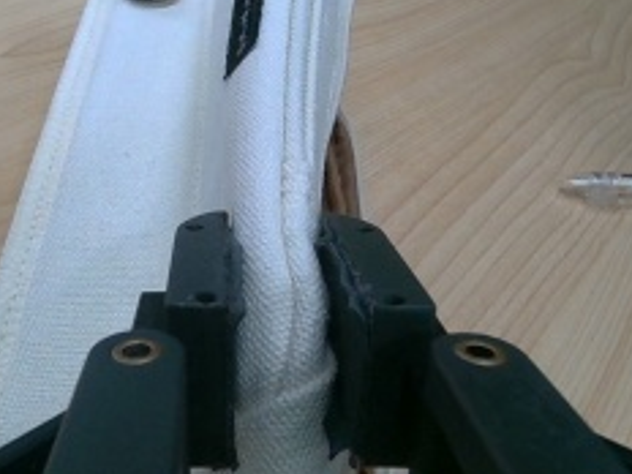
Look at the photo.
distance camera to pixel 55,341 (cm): 16.5
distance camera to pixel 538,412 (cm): 6.7
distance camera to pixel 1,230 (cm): 18.7
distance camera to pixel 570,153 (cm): 32.1
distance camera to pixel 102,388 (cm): 6.6
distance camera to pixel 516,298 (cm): 24.7
